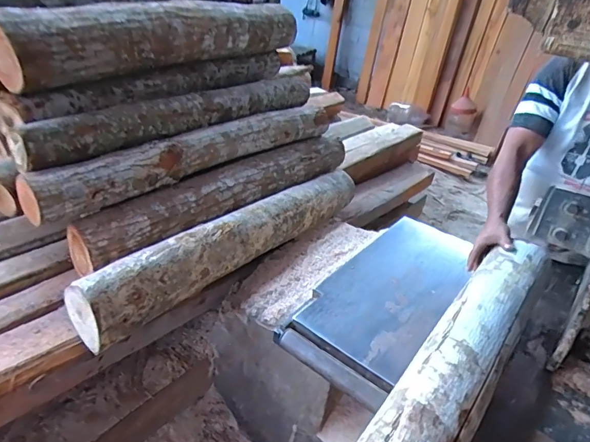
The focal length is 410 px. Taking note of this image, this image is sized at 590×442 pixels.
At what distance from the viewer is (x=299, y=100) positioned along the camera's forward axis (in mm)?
1650

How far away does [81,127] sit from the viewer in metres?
1.025

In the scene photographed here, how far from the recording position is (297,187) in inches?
58.30

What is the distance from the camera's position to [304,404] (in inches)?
44.64

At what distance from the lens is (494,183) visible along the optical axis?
119.6 centimetres

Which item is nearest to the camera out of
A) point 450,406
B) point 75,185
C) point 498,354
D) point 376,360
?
point 450,406

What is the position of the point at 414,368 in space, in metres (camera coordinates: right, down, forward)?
(0.212, 0.263, 0.749)

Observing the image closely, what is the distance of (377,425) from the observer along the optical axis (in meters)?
0.653

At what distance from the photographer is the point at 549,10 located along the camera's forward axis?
13.56 inches

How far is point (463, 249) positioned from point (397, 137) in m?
1.216

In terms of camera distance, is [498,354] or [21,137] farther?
[21,137]

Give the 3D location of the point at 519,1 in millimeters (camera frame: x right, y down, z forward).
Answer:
(186, -183, 352)

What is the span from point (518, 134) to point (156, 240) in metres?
1.055

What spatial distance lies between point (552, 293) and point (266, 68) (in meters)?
1.311

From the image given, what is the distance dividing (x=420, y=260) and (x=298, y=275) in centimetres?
35.9

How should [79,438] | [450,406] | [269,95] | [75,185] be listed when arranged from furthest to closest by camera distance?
[269,95], [79,438], [75,185], [450,406]

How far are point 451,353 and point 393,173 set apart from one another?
5.389 feet

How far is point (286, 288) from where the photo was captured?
120.4 centimetres

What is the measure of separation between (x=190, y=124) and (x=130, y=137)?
0.203 m

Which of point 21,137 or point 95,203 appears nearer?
point 21,137

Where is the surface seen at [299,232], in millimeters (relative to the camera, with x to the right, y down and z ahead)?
(14, 38, 1421)

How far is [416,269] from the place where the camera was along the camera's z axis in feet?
3.831

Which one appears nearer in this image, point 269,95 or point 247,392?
point 247,392
